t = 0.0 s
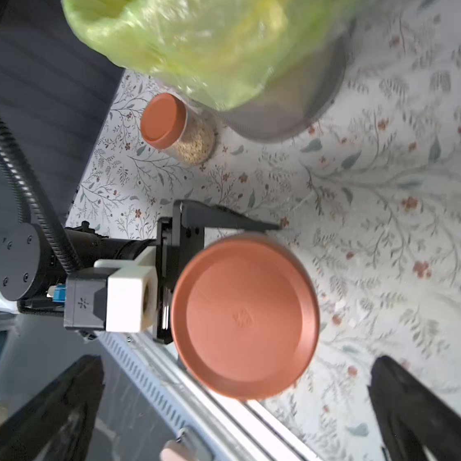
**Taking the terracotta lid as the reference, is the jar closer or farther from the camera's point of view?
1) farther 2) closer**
1)

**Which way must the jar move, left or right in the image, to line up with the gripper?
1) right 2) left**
1)

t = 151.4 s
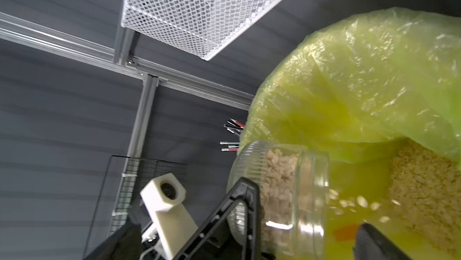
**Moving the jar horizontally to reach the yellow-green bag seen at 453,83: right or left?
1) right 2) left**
1)

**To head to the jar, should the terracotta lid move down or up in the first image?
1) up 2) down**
1)

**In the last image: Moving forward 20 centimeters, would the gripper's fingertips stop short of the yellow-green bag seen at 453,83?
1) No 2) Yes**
1)

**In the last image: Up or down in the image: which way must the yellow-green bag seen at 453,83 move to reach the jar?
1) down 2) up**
1)

